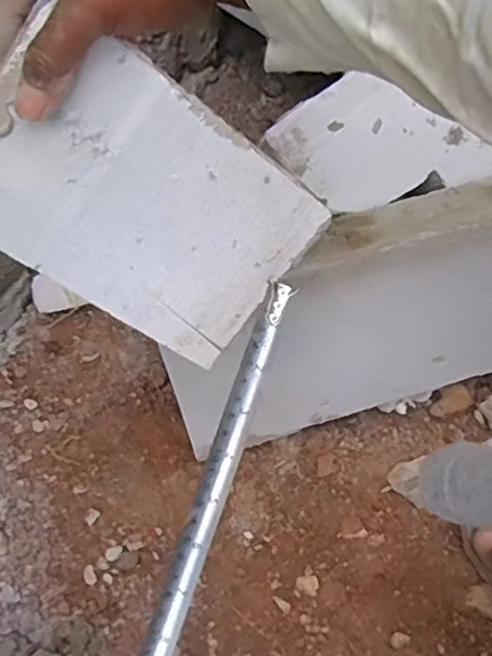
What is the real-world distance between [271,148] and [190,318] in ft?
0.921

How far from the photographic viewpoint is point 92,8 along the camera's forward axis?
30.6 centimetres

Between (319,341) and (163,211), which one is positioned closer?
(163,211)

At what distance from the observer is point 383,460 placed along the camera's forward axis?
26.85 inches

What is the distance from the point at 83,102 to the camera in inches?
13.53

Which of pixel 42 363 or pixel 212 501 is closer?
pixel 212 501

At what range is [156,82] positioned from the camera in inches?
13.66

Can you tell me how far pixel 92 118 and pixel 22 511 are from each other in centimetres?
46.1

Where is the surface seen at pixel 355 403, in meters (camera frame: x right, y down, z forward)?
(0.117, 0.081, 0.668)

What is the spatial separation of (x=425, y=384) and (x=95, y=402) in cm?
36.5

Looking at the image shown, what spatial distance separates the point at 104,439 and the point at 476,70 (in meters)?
0.534

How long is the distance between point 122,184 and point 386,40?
16.1 cm

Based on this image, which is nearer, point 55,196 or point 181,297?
point 55,196

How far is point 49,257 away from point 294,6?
0.193 metres

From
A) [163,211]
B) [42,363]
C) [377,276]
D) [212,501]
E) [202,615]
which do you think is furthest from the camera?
[42,363]

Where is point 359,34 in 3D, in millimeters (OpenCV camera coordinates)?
(57, -146, 318)

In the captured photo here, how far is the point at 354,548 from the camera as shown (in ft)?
2.102

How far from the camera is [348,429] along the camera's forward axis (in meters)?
0.702

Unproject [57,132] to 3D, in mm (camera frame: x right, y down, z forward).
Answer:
(-103, -107, 346)

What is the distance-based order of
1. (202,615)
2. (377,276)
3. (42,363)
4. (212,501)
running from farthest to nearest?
(42,363), (202,615), (377,276), (212,501)

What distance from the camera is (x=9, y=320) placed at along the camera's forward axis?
73.0cm

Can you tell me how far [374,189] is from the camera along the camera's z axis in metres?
0.646

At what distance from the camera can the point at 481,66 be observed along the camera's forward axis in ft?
1.013
